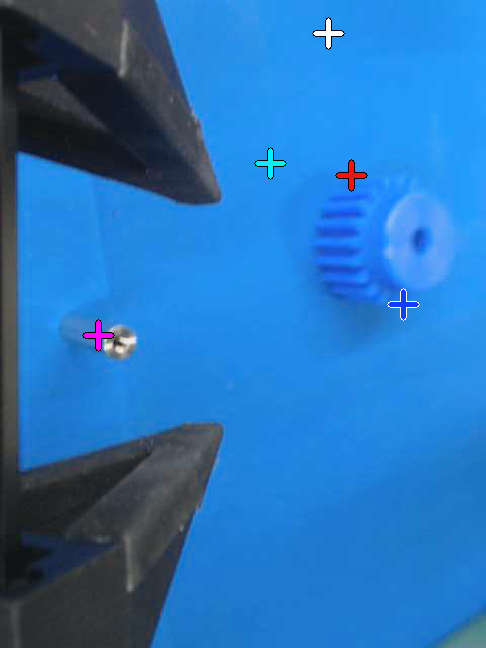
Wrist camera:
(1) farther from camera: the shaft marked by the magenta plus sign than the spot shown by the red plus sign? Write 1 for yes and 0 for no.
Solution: 0
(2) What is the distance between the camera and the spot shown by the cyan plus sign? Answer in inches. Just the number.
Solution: 12
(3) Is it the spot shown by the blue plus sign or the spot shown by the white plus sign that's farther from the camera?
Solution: spot shown by the blue plus sign
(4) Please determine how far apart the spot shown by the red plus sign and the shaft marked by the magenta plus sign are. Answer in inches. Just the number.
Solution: 7
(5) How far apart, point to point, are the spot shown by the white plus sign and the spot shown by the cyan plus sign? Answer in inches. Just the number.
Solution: 3
